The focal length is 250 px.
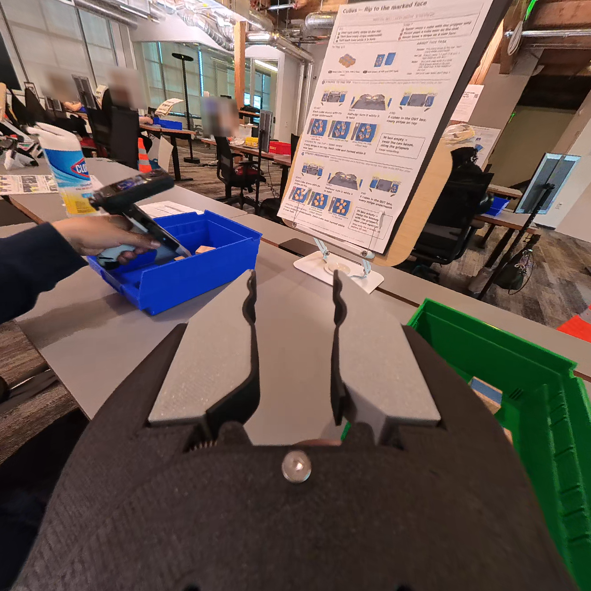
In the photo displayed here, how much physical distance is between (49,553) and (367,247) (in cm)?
53.4

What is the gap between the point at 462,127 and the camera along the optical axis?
1.68 meters

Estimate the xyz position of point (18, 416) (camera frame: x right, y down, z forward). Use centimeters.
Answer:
(-109.0, 47.8, 97.5)

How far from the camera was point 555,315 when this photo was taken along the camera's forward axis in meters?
2.23

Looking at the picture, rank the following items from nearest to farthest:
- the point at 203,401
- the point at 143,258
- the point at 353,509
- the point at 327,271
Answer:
the point at 353,509, the point at 203,401, the point at 143,258, the point at 327,271

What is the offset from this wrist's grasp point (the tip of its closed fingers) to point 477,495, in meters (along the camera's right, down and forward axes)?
(0.036, 0.054, -0.104)

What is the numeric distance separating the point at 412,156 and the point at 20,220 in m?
1.03

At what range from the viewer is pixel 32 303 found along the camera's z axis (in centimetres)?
36.4

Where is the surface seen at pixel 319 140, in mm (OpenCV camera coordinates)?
(54, -349, 557)

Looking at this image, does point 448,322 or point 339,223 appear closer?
point 448,322

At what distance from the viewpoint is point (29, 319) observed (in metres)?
0.41

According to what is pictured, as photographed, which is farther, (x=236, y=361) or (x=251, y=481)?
(x=236, y=361)

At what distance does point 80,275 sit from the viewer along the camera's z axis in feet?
1.73

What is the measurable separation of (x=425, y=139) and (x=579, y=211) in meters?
6.79

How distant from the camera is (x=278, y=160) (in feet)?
8.55

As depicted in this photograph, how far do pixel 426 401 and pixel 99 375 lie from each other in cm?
42.7

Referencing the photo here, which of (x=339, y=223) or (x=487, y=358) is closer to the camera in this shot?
(x=487, y=358)

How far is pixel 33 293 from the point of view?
35.7 centimetres

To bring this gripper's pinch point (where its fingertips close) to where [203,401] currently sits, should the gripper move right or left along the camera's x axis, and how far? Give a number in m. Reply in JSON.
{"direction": "left", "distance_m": 0.024}

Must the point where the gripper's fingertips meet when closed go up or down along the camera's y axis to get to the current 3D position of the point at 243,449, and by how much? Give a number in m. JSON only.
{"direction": "down", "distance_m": 0.047}

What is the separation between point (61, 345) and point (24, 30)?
8346 mm

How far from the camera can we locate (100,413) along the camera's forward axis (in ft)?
0.20

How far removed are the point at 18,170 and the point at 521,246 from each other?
198.36 inches

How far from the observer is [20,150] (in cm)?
110.8

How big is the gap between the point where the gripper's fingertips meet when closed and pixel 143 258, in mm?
565

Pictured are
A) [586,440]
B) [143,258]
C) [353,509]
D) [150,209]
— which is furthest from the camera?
[150,209]

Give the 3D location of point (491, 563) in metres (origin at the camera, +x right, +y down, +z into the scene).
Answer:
(0.030, 0.042, 0.038)
